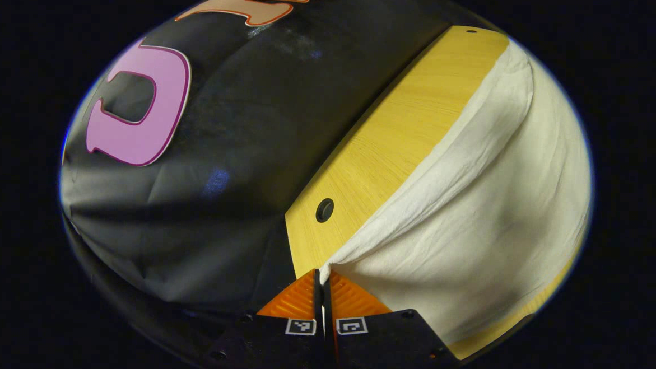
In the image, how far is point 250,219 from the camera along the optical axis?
479 mm

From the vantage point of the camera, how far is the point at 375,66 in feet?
1.13

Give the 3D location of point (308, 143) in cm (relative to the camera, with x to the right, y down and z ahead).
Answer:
(-4.6, -11.1, 41.6)

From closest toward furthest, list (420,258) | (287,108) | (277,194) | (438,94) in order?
(420,258)
(438,94)
(287,108)
(277,194)

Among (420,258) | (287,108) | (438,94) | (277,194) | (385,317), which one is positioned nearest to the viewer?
(385,317)

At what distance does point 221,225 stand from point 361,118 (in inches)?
19.64

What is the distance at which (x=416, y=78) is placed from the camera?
0.30m

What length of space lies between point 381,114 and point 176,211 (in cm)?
57.3

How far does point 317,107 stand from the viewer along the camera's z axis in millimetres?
368

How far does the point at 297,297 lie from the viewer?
0.08 meters

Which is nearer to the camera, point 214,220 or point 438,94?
point 438,94

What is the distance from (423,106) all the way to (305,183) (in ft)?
1.19

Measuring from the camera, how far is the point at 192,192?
348 millimetres

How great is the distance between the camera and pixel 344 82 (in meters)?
0.35

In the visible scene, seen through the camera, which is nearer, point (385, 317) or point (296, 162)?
point (385, 317)

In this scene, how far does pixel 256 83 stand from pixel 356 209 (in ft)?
1.08

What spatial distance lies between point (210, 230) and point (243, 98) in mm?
407

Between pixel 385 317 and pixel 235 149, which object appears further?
pixel 235 149

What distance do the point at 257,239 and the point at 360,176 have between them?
39.3 centimetres

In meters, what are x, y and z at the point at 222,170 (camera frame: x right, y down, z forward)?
(-0.243, -0.039, 0.360)

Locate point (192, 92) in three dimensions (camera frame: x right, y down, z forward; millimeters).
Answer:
(-262, -210, 230)

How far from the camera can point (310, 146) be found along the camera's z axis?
422mm

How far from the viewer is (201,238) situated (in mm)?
408
